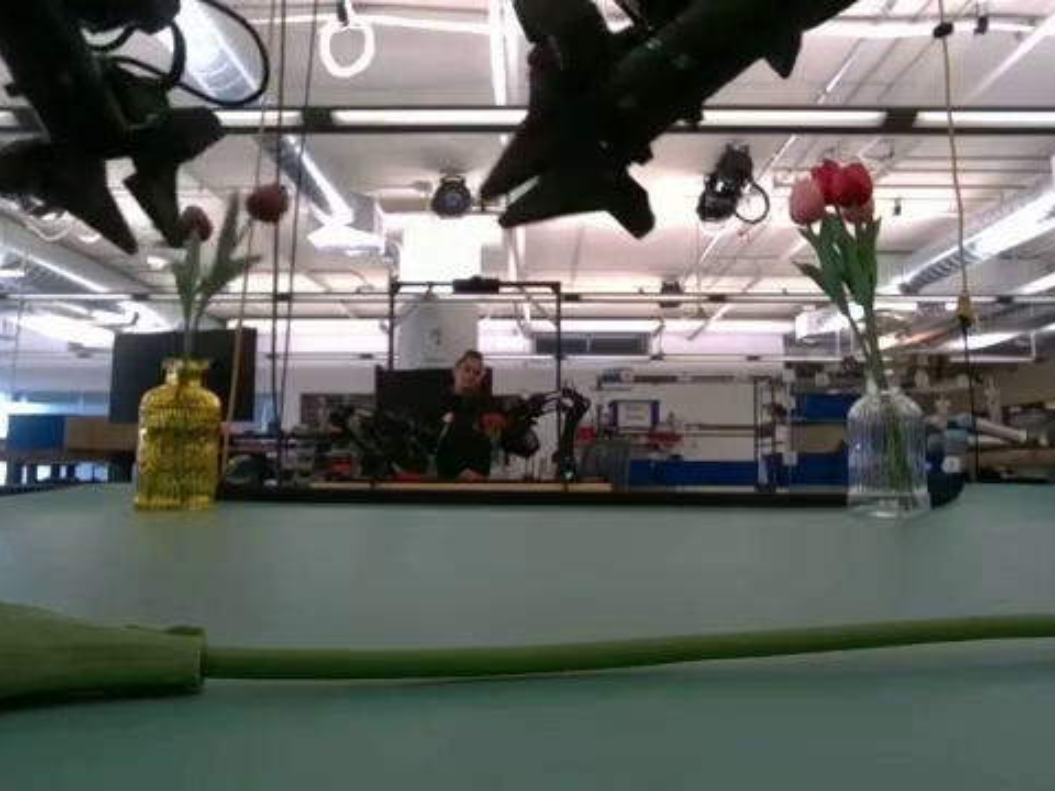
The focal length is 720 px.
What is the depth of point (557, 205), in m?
0.469
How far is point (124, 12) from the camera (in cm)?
53.3
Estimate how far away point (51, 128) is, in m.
0.523
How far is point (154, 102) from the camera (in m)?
0.586
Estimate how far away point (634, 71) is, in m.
0.434
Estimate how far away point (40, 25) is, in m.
0.487
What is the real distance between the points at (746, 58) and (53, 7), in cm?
46.8
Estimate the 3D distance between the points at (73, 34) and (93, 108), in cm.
4.9
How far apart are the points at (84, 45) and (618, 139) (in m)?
0.389
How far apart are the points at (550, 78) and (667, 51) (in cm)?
7.4
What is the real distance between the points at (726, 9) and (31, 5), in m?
0.456
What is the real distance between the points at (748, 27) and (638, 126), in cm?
8.8
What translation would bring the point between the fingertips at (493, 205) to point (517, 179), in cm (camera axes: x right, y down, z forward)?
1.6, -1.0, -2.3
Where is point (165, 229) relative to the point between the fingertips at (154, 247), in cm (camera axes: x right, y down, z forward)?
2.4, -0.8, -2.8
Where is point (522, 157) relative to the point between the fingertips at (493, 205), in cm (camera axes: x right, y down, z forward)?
1.9, -2.2, -2.8
